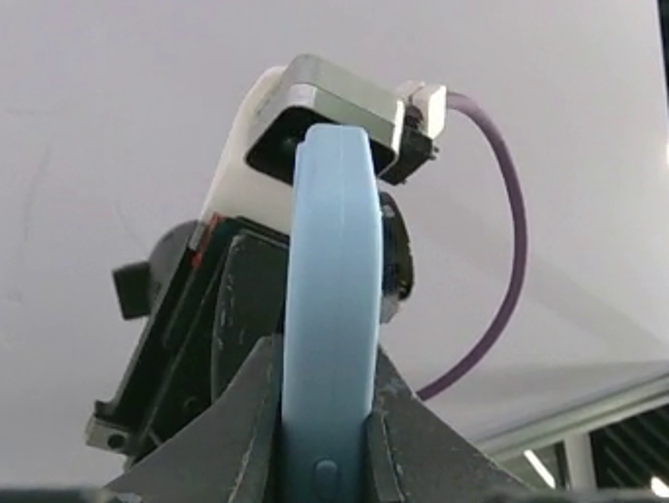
Tell me the distance from the viewpoint to the surface at column 589, row 55. (in centimeters)
Roughly 82cm
Tell me the distance from the viewpoint to the surface at column 403, row 108. (in centimeters)
Roughly 26cm
Tell me the distance from the viewpoint to the surface at column 345, row 233. (in centimeters)
Roughly 10cm
Tell me the distance from the viewpoint to the surface at column 611, row 447. (in centimeters)
Roughly 384cm
